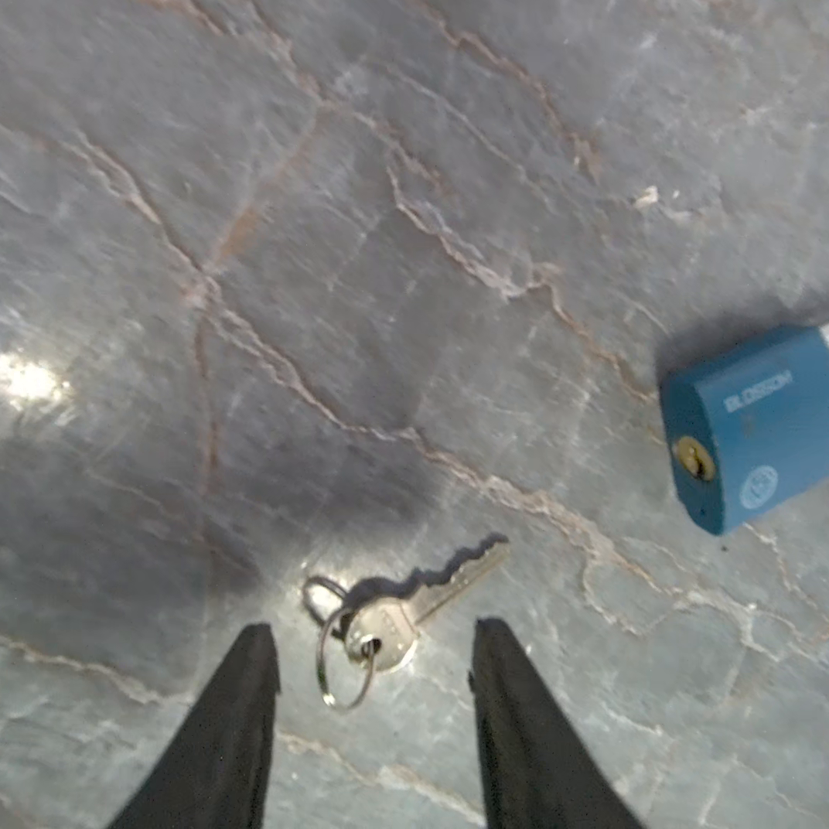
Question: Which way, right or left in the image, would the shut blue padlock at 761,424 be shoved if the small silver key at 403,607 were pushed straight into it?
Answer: right

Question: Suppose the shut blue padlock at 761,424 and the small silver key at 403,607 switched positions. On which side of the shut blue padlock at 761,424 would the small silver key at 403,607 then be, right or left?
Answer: right

